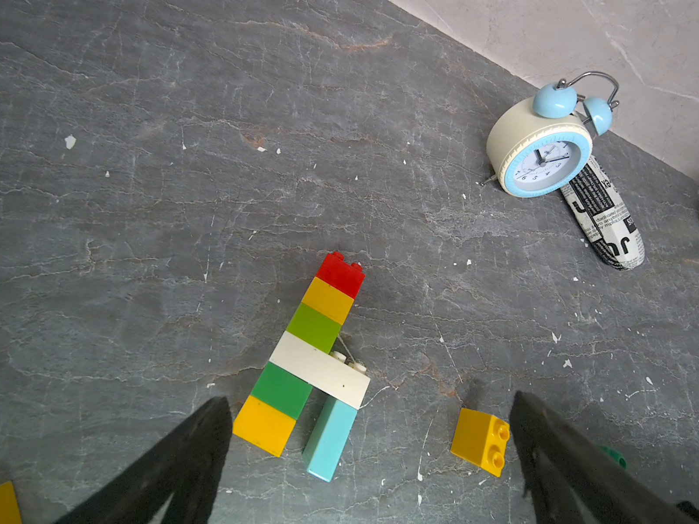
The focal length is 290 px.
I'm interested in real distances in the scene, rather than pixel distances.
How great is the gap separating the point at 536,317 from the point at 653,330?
17.0 cm

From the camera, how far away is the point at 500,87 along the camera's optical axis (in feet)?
1.220

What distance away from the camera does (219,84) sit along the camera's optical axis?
270mm

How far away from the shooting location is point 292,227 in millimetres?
247

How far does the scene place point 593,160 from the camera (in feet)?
1.047

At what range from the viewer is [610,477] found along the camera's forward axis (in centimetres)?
5.9

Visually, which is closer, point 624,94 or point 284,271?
point 284,271

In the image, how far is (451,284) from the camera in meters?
0.268

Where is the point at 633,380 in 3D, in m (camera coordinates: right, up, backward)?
(0.297, -0.115, -0.287)

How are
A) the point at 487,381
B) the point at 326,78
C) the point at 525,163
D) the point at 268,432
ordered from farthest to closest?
the point at 326,78 → the point at 525,163 → the point at 487,381 → the point at 268,432

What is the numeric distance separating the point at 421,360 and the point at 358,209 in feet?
0.439

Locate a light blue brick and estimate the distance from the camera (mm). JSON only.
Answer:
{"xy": [330, 438], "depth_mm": 181}

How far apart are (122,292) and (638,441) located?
0.456 meters

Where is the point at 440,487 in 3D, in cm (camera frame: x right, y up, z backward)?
(6.7, -15.5, -21.7)

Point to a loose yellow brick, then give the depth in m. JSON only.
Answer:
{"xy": [480, 442], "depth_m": 0.201}

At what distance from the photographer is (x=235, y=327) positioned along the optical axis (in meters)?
0.216

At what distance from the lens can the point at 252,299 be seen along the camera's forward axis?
0.224 metres

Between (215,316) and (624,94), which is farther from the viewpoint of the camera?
(624,94)

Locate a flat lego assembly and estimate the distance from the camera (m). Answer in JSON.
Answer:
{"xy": [317, 344], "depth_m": 0.195}

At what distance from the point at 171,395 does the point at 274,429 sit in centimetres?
7.3
